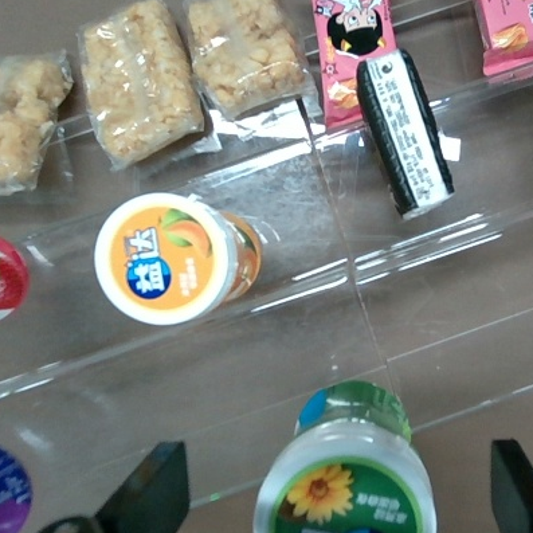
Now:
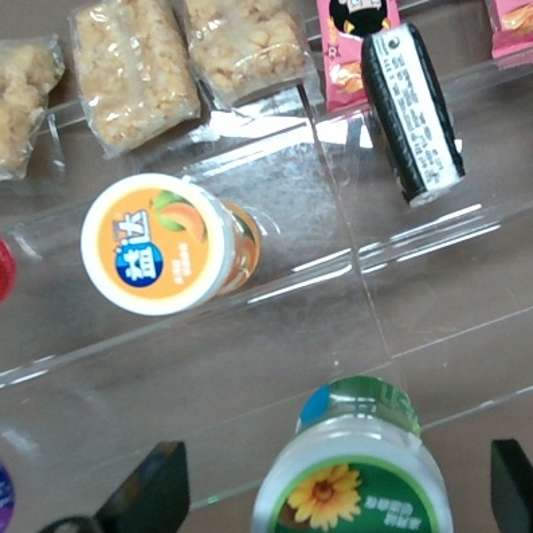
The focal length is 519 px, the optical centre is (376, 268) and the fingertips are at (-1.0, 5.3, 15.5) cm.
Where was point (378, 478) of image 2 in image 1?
[368, 477]
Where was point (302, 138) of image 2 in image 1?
[301, 152]
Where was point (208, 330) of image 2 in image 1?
[213, 338]
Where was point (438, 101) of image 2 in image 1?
[428, 122]
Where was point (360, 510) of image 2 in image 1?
[352, 506]
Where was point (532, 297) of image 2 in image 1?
[522, 303]
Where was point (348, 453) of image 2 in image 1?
[342, 454]
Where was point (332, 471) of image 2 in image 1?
[327, 471]
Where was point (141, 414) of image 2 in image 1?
[149, 415]
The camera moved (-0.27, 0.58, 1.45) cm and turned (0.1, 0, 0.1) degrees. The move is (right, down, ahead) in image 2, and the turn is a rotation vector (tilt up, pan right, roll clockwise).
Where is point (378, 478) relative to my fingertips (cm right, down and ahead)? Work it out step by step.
Match in image 1: (368, 477)
Lens distortion: small
Corrected for the turn = (368, 477) rotated by (-0.1, 0, -0.1) degrees = (368, 478)
Parallax in x = 368 − 378 = -10 px
Pixels from centre = 368 − 376 = -8 px
Depth = (focal length × move right − pixels from centre × move ahead) / parallax = (519 × (-0.27) − (-8) × 1.45) / (-10) = (-140.13 − (-11.6)) / (-10) = -128.53 / (-10) = 12.9 cm
Right of the camera = (x − centre x) × depth / focal length = (378 − 376) × 12.9 / 519 = 0.0 cm
Down from the camera = (y − centre y) × depth / focal length = (478 − 268) × 12.9 / 519 = 5.2 cm
From the fingertips = (right, down, depth) − fingertips = (0.0, 5.2, 12.9) − (-1.0, 5.3, 15.5) = (1.0, -0.1, -2.6) cm
Would closing now pinch that exact spot? maybe
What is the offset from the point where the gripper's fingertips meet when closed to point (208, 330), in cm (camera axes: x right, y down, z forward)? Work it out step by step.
Match in image 1: (213, 338)
Lens distortion: small
Corrected for the turn = (213, 338) rotated by (-0.1, 0, -0.1) degrees = (213, 339)
Parallax in y = 339 − 330 = 9 px, too small to triangulate
Depth ≈ 21.8 cm
Right of the camera = (x − centre x) × depth / focal length = (208 − 376) × 21.8 / 519 = -7.1 cm
Down from the camera = (y − centre y) × depth / focal length = (330 − 268) × 21.8 / 519 = 2.6 cm
From the fingertips = (right, down, depth) − fingertips = (-7.1, 2.6, 21.8) − (-1.0, 5.3, 15.5) = (-6.1, -2.7, 6.3) cm
Would closing now pinch that exact spot? no
